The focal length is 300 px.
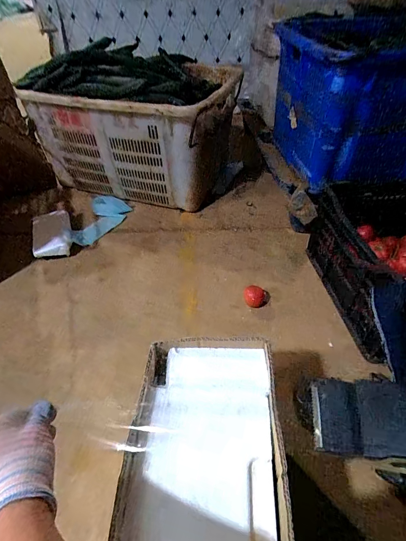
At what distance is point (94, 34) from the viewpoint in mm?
1557

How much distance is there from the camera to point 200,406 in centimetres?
37.8

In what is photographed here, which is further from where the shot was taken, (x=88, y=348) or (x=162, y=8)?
(x=162, y=8)

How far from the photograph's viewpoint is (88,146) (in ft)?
3.37

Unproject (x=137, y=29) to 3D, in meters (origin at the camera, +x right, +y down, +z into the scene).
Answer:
(-0.342, -1.256, 1.589)

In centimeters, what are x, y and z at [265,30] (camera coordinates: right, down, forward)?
(22.4, -85.2, 108.3)

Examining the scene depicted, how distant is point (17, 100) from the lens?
0.95 metres

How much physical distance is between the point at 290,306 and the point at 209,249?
320 mm

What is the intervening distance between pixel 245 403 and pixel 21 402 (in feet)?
1.80

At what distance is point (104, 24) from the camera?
153.6 centimetres

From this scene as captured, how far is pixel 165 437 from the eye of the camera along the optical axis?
354 millimetres

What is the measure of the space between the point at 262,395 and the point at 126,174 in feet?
3.00

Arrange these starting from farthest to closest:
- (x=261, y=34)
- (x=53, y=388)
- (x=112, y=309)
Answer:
(x=261, y=34) > (x=112, y=309) > (x=53, y=388)

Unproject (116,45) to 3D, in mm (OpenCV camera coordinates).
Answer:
(-476, -1237, 1671)

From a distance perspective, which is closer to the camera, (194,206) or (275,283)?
(275,283)

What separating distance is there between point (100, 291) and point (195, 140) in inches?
20.77

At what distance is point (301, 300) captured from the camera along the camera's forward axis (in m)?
0.85

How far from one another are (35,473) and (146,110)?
0.85 meters

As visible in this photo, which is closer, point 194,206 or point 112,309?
point 112,309

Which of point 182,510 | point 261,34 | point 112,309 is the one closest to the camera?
point 182,510

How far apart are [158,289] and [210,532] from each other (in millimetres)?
631

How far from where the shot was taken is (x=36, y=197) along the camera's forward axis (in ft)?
3.96

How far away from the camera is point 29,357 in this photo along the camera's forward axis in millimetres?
743
